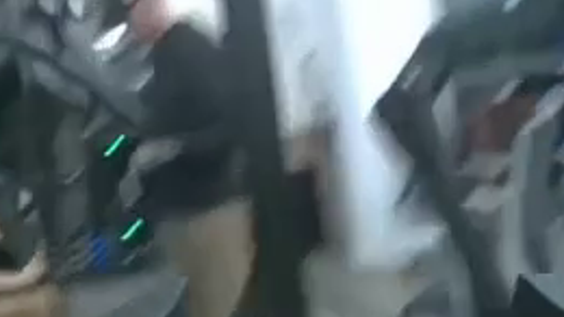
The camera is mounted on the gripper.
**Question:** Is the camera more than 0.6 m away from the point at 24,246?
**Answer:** no

